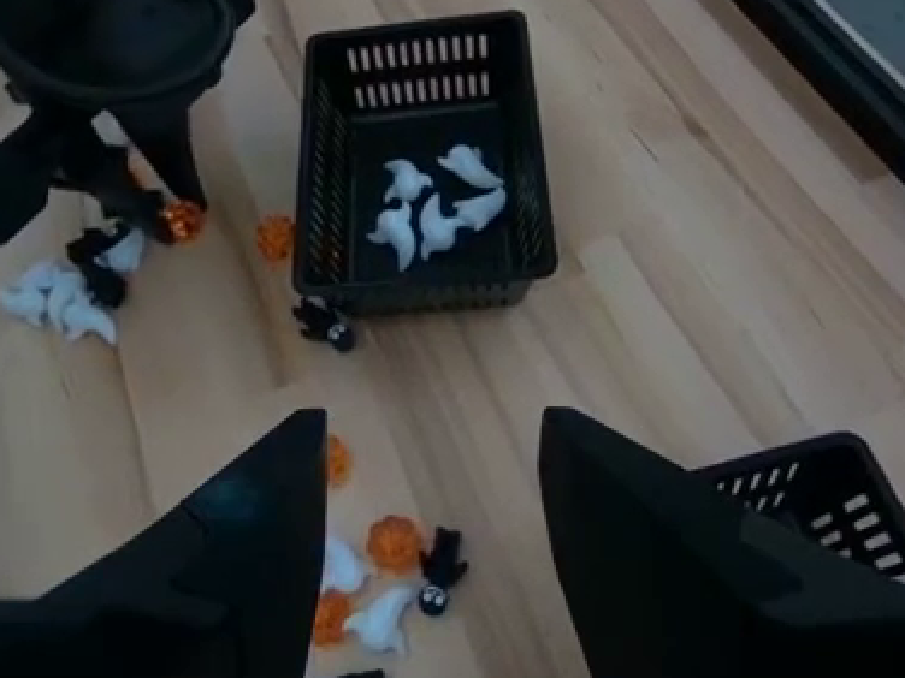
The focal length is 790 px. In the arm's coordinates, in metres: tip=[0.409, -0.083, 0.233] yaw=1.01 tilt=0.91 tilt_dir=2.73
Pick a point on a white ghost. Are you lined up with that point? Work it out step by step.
White ghost: at (371, 623)
Spot straight below the gripper: (497, 651)
Error right in the picture ~ -0.049 m
Error up in the picture ~ 0.010 m
Picture right, in the arm's axes = (cos(yaw), sin(yaw)) = (cos(1.01), sin(1.01)) = (0.532, 0.847)
Picture up, in the arm's axes = (-sin(yaw), cos(yaw)) = (-0.847, 0.532)
Move = error right * picture right + error up * picture up = -0.049 * (0.532, 0.847) + 0.010 * (-0.847, 0.532) = (-0.035, -0.036) m
New position = tip + move = (0.409, -0.083) + (-0.035, -0.036) = (0.374, -0.119) m
Distance to move = sqrt((-0.035)**2 + (-0.036)**2) = 0.050 m
Lined up (within 0.02 m)? 0.050 >= 0.02, so no
